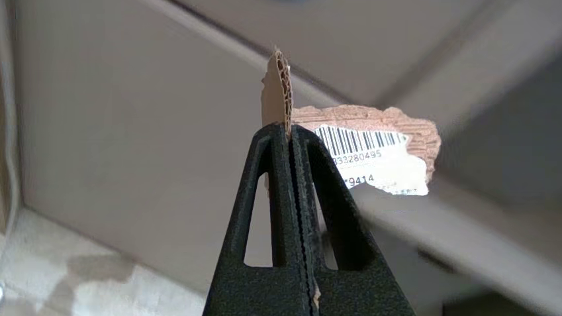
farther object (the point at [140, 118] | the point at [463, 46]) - The point at [140, 118]
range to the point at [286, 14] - 350 mm
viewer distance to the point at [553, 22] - 299 mm
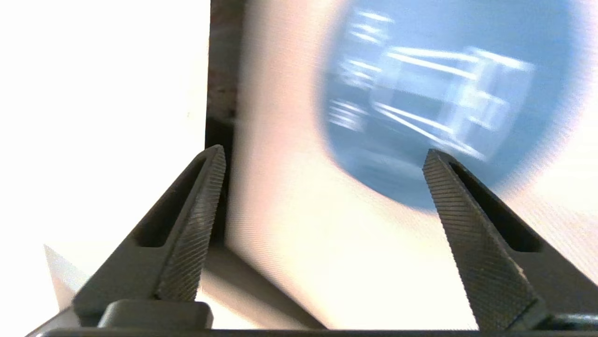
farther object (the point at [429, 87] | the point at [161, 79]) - The point at [161, 79]
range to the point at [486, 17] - 96 mm
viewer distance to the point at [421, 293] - 146 mm
